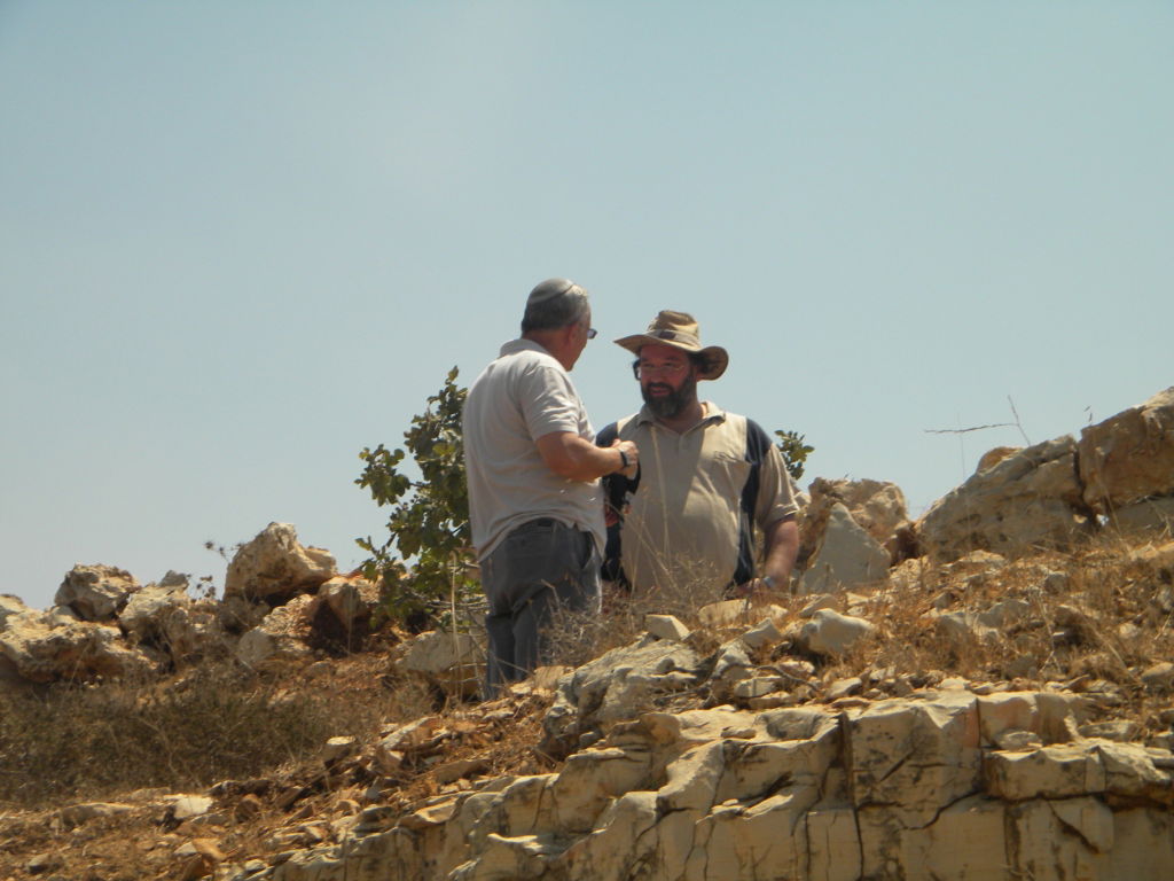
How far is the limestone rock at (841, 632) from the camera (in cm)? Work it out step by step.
Edge pixels: (799, 632), (874, 632)
Physical size ≈ 19.4 cm
Size in pixels = 874 − 799 = 75 px
Focal length ≈ 2810 px
Distance = focal length × physical size / size in pixels = 2810 × 19.4 / 75 = 726.9 cm
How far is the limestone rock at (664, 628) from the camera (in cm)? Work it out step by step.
Edge pixels: (644, 624), (689, 631)
Physical size ≈ 12.1 cm
Size in pixels = √((689 − 644)² + (631 − 624)²) = 46 px
Distance = focal length × physical size / size in pixels = 2810 × 12.1 / 46 = 739.2 cm
